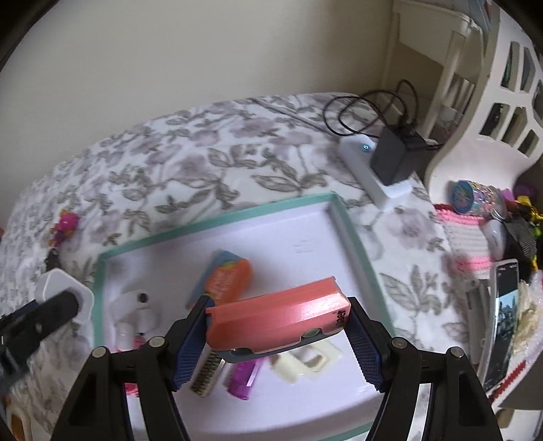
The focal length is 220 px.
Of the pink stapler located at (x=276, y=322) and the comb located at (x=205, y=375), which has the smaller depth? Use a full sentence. Of the comb located at (x=205, y=375) and the pink stapler located at (x=276, y=322), the one nearer the lens is the pink stapler.
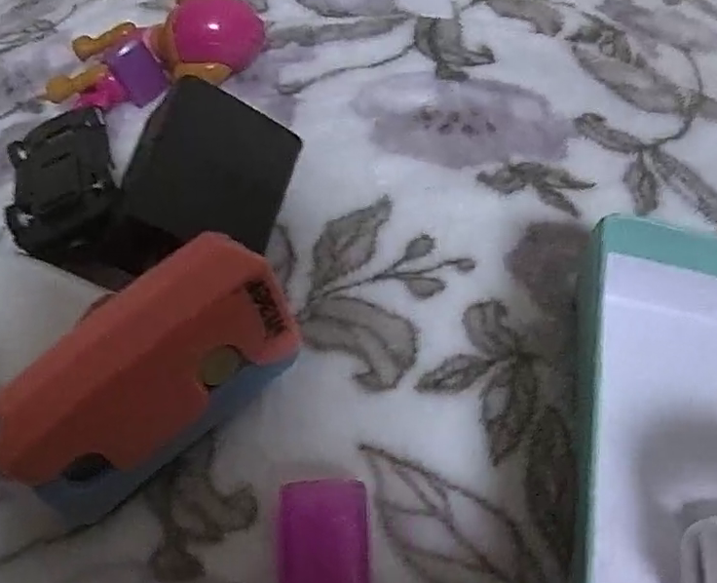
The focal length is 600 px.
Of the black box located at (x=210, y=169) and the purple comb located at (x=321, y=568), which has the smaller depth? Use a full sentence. Of the purple comb located at (x=321, y=568) and the black box located at (x=210, y=169), the one nearer the lens is the purple comb.
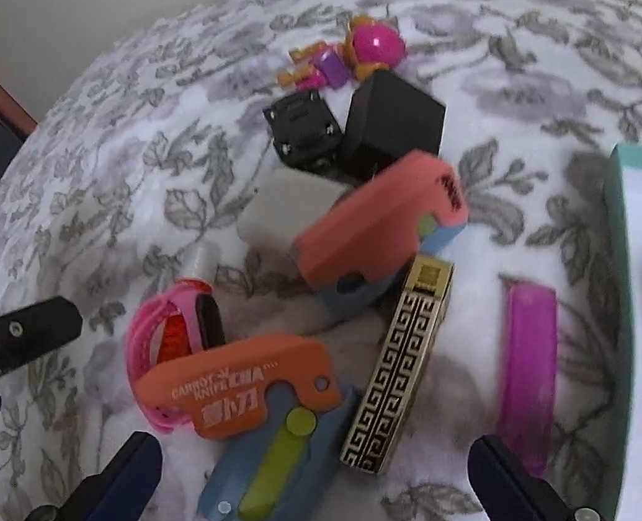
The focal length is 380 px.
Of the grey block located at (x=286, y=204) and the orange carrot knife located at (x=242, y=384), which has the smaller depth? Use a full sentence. Of the orange carrot knife located at (x=242, y=384) and the grey block located at (x=286, y=204), the one nearer the lens is the orange carrot knife.
